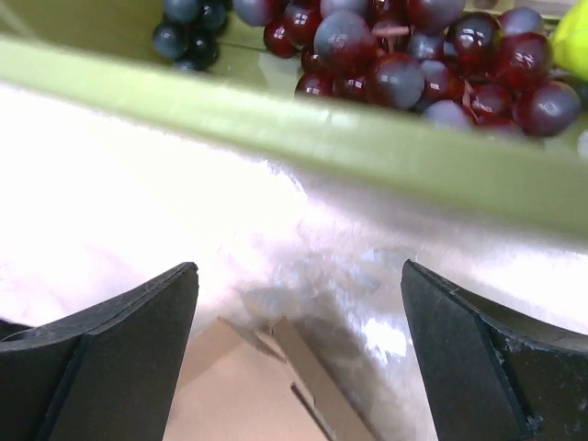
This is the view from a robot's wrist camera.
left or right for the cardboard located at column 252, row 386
left

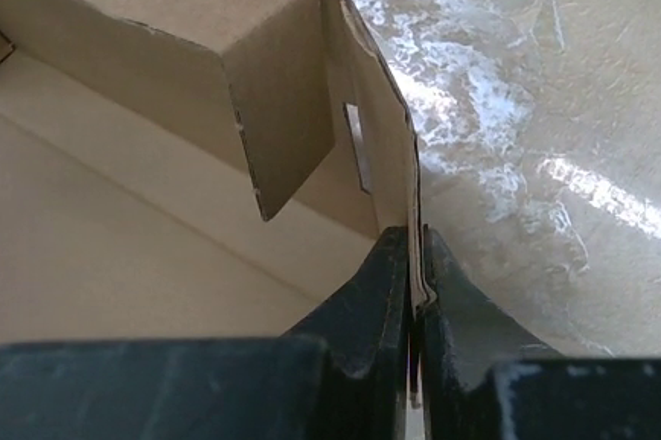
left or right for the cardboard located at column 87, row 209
left

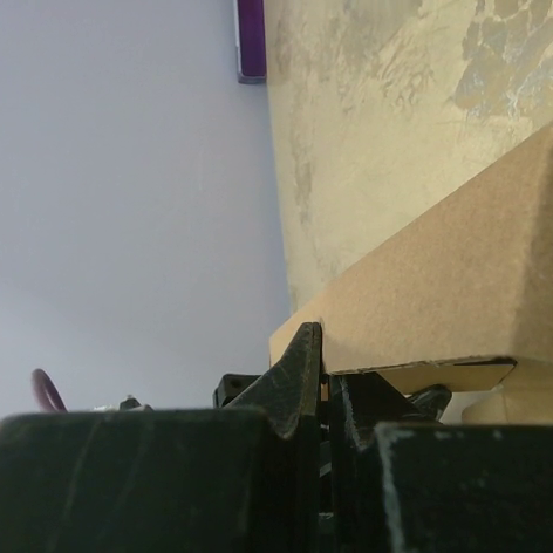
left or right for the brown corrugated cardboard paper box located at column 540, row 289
right

